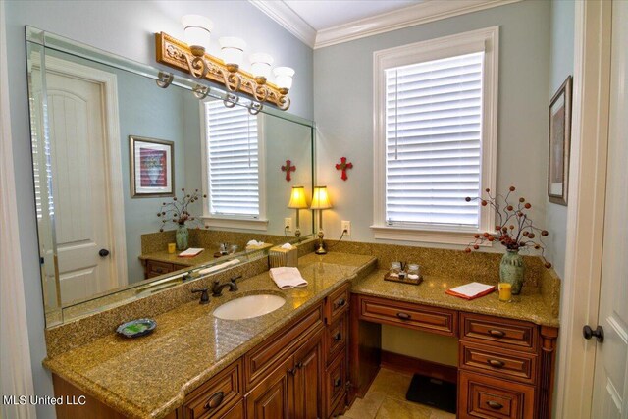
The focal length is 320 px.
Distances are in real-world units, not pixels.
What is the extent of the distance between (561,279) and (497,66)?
1.38m

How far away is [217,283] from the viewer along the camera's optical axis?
5.69 feet

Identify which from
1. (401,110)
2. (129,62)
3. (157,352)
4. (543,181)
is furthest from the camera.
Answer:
(401,110)

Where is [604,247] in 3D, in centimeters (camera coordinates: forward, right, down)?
(124, 112, 15)

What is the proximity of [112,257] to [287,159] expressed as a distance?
145cm

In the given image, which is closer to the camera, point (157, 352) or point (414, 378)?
point (157, 352)

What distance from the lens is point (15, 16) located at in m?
1.03

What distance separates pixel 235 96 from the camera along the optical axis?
6.32ft

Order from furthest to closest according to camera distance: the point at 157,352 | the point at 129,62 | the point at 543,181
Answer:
the point at 543,181, the point at 129,62, the point at 157,352

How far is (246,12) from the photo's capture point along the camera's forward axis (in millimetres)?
2025

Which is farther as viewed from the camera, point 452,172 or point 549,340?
point 452,172

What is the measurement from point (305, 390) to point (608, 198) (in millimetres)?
1580

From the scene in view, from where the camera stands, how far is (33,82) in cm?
107

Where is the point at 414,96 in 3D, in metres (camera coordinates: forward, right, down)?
(2.36, 0.74, -0.83)

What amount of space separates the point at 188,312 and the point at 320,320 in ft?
2.29

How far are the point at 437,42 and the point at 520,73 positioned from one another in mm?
582

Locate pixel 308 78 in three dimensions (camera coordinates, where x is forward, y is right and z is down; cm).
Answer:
(269, -5, -110)

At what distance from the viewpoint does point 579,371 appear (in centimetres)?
137

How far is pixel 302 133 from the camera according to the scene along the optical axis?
2646 millimetres

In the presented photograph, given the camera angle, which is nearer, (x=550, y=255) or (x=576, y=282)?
(x=576, y=282)

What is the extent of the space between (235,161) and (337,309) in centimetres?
113

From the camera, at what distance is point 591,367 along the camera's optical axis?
1333 millimetres

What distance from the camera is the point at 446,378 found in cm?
242
